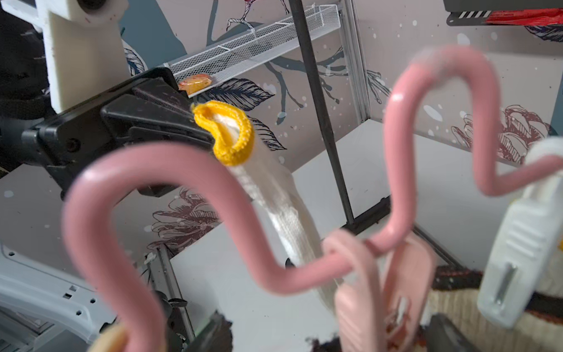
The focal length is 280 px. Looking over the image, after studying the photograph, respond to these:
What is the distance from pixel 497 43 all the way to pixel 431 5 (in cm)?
17.3

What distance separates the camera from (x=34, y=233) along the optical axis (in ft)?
2.256

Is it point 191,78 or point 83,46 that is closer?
point 83,46

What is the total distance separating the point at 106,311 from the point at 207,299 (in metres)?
0.200

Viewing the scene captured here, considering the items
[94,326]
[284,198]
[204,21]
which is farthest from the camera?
[204,21]

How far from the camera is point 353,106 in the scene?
971 millimetres

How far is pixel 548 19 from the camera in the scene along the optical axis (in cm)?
31.9

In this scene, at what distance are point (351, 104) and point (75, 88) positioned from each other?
34.59 inches

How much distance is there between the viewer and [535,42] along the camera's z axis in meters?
0.465

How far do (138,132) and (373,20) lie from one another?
0.783 meters

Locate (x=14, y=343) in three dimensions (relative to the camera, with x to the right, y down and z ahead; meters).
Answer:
(-0.554, 0.329, 0.716)

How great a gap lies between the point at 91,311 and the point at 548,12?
0.737 metres

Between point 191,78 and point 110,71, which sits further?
point 191,78

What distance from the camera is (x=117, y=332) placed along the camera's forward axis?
0.082 metres

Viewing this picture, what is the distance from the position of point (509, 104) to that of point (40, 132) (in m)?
0.757

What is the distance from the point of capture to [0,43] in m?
0.216

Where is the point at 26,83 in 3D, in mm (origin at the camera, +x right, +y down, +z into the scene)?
(-176, -62, 230)

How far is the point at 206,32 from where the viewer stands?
690 millimetres

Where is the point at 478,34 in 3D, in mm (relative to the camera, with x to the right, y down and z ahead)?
(433, -291, 545)

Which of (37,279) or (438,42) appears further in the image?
(438,42)

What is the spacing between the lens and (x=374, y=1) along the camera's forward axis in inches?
28.71

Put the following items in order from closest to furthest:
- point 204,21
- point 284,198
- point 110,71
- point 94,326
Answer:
point 284,198
point 110,71
point 94,326
point 204,21

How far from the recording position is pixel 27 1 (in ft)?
0.549
